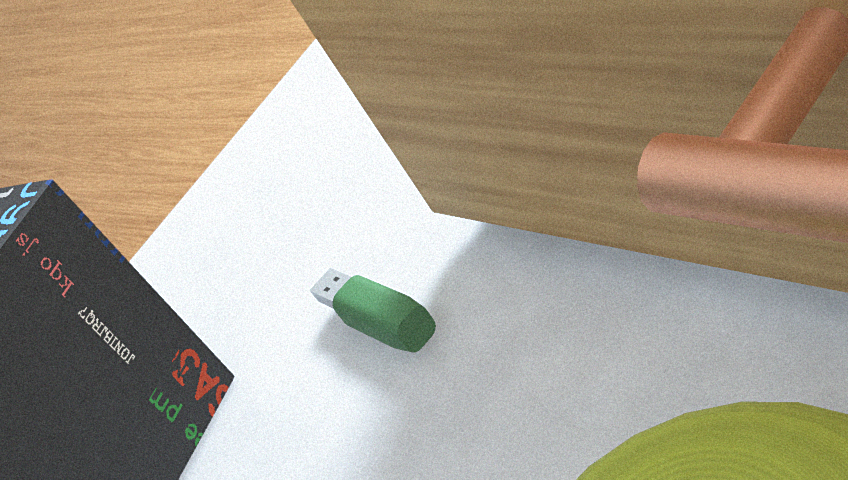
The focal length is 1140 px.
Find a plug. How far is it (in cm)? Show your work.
Pixel: (376, 310)
Edges: (362, 331), (383, 286)
Apparent size = √((383 − 362)² + (331 − 286)²) = 50 px
Actual size ≈ 1.2 cm
Depth = focal length × actual size / apparent size = 1140 × 1.2 / 50 = 27.4 cm
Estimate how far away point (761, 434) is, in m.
0.130
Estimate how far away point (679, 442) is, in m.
0.134
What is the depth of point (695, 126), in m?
0.192
